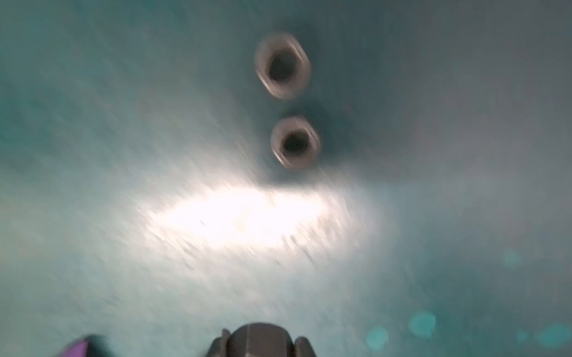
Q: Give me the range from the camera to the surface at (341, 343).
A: 18.2 centimeters
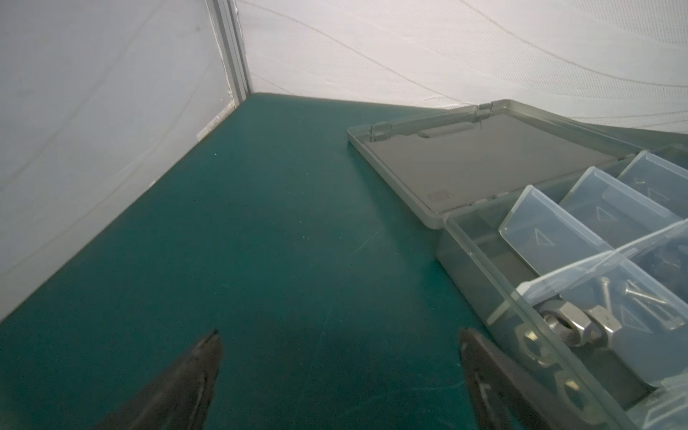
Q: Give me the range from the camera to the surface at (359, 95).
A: 45.4 centimeters
